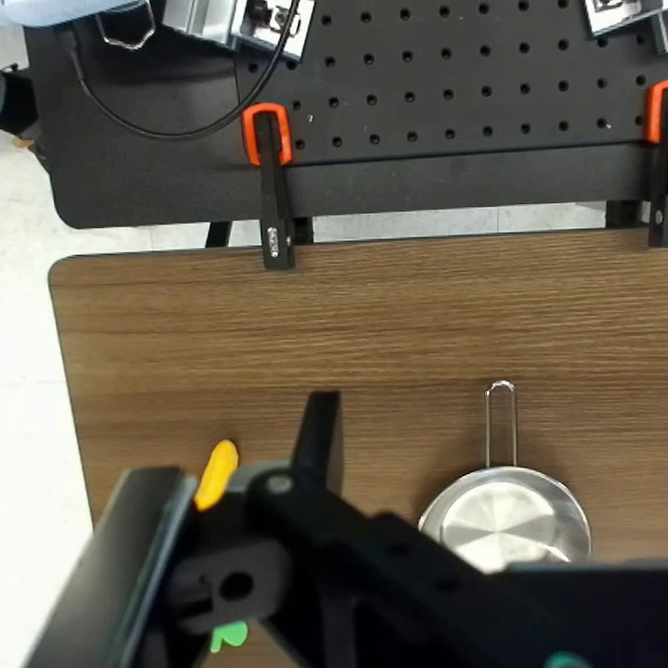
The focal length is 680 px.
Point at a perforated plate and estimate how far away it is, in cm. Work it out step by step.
Pixel: (443, 77)
Edge pixels: (270, 82), (655, 82)
Size in the image = 655 - 270 = 385 px
Real size ≈ 25.2 cm
Distance from the camera = focal length · real size / size in the image = 680 · 25.2 / 385 = 44.5 cm
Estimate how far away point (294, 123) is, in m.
0.46
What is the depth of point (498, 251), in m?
0.49
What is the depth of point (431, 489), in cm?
55.1
